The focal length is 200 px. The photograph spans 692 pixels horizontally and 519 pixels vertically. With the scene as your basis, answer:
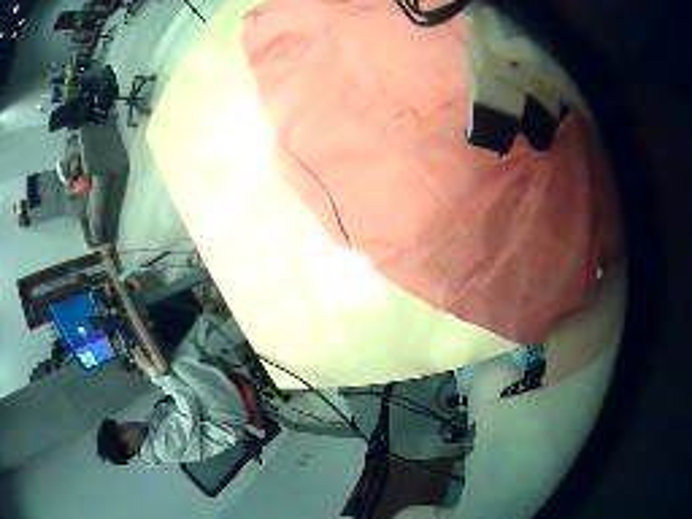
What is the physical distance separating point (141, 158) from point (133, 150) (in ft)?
1.020

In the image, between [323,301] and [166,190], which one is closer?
[323,301]

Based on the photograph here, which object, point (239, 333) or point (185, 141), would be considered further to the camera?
point (239, 333)

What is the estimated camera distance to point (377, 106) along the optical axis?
6.46 inches

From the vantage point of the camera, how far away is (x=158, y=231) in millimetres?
1539

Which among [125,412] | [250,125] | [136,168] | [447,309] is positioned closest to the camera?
[447,309]

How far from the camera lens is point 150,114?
1.123 metres

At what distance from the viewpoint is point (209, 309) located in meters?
1.010

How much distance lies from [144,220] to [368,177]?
276.8 centimetres

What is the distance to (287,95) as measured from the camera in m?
0.184

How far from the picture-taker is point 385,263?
0.787 feet

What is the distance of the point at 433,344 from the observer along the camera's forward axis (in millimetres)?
279

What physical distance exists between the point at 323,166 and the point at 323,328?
24.0cm

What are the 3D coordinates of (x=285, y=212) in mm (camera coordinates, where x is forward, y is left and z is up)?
(285, 85, 71)

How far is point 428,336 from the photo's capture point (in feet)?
0.914

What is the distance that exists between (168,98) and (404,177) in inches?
20.86

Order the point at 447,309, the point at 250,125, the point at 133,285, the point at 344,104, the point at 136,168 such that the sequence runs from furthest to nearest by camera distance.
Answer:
the point at 133,285
the point at 136,168
the point at 250,125
the point at 447,309
the point at 344,104

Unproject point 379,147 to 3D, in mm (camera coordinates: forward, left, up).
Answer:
(184, -37, 103)

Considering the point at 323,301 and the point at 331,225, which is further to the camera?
the point at 323,301

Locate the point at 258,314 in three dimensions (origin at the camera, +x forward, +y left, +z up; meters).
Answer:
(0.358, 0.165, -0.110)

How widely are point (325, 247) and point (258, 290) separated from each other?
0.159 metres

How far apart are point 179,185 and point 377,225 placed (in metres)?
0.416

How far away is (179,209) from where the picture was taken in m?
0.346
